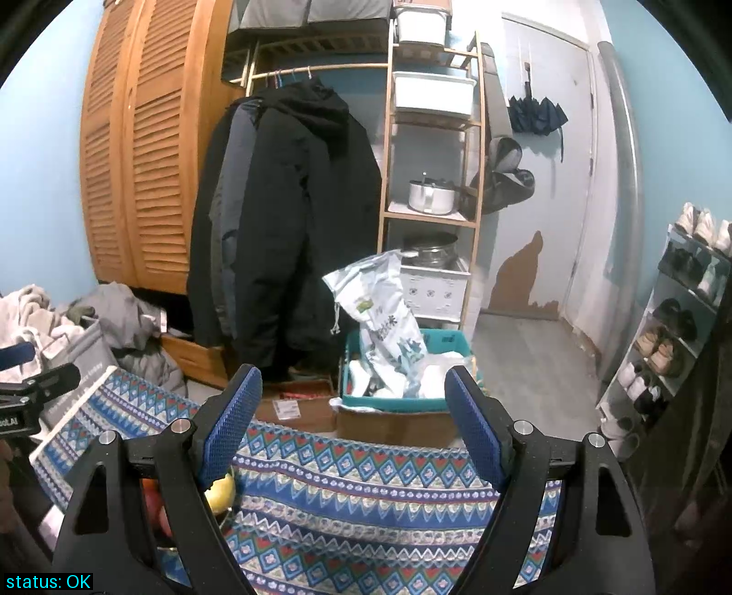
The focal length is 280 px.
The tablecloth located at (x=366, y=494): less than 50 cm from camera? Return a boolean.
True
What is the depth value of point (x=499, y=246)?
149.6 cm
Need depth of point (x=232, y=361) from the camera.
96.2 cm
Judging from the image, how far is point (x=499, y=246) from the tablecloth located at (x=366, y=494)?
152.8 cm
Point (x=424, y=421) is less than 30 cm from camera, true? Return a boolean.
False
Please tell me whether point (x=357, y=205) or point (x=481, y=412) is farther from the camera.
Point (x=357, y=205)
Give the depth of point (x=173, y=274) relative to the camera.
79.7 cm
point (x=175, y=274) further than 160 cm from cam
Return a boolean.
False
